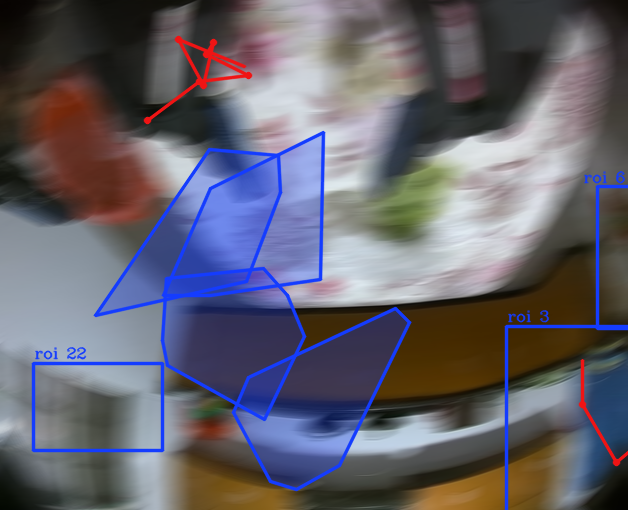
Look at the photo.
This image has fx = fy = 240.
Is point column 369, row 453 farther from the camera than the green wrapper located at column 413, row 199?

yep

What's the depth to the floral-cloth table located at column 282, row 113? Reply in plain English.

Looks like 18.8 cm.

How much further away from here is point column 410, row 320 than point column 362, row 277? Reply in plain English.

That's about 115.0 cm.

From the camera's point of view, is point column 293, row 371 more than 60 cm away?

yep

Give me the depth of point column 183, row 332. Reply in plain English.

The depth is 182.6 cm.

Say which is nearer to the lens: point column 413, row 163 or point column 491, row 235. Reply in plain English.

It's point column 413, row 163.

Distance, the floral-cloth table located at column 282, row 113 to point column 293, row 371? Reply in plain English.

Roughly 163.4 cm.

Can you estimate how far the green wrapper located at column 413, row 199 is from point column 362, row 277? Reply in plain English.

Close to 19.7 cm.

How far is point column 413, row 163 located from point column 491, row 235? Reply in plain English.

Around 32.0 cm, point to point.

